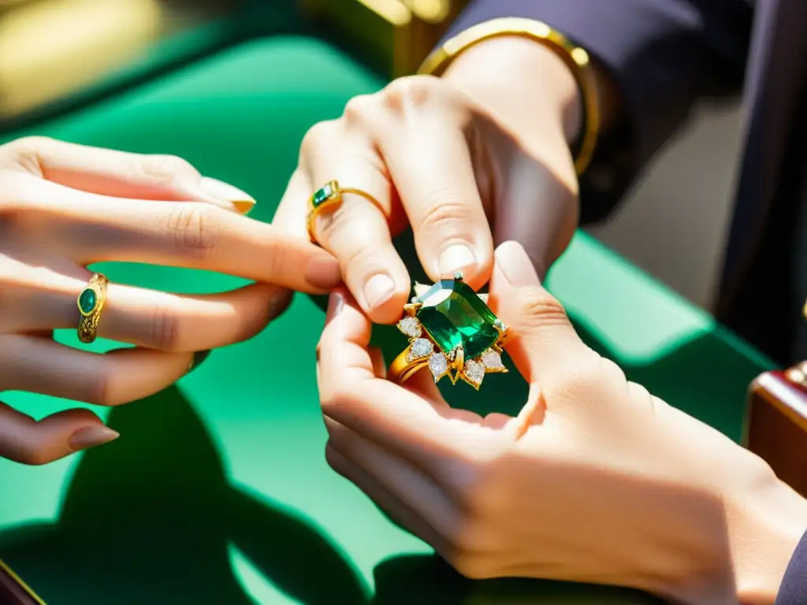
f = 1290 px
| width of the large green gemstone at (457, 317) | 0.016 m |
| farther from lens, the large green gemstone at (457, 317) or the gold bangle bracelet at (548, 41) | the gold bangle bracelet |
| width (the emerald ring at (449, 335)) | 0.027 m |
